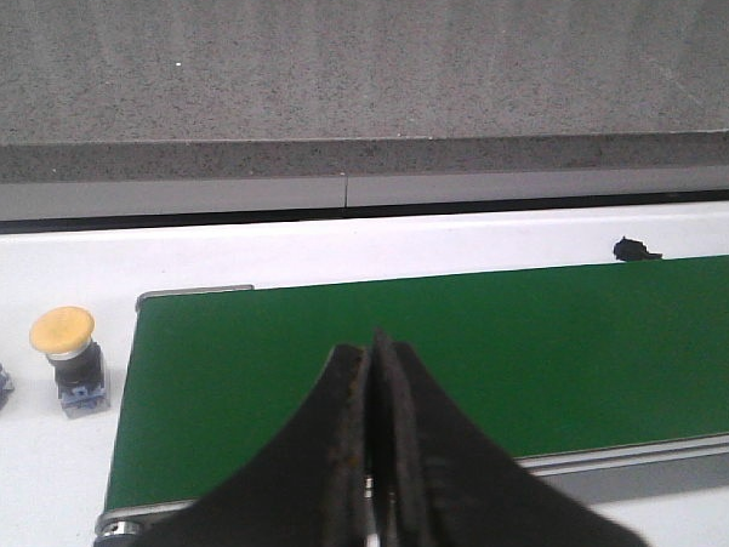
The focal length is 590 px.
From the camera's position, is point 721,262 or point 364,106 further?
point 364,106

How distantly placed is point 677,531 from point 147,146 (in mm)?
485

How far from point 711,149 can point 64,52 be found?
0.67m

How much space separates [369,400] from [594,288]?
376mm

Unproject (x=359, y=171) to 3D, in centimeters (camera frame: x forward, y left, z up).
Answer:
(55.5, 0.5, 9.6)

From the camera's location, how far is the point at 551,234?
1.957ft

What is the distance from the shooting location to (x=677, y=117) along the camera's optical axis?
0.59m

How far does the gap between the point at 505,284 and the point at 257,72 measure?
1.134 feet

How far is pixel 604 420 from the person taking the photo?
364 mm

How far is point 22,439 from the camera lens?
41.1cm

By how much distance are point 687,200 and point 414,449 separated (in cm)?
68.3

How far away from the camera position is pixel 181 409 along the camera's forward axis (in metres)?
0.36

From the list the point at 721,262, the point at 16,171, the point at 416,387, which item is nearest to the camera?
the point at 416,387

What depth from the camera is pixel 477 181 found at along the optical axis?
1.940 feet

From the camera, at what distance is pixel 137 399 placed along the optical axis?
360mm

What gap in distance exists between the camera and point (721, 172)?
25.07 inches

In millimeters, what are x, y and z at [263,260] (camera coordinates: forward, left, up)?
(548, 93, 12)

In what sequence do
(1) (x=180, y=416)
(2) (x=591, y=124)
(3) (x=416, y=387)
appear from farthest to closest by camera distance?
(2) (x=591, y=124) → (1) (x=180, y=416) → (3) (x=416, y=387)

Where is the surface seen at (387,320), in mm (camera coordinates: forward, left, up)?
(413, -16, -33)

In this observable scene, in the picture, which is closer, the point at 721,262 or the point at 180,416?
the point at 180,416

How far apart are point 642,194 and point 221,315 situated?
477mm

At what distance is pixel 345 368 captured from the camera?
99 millimetres

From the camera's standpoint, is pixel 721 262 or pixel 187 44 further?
pixel 187 44
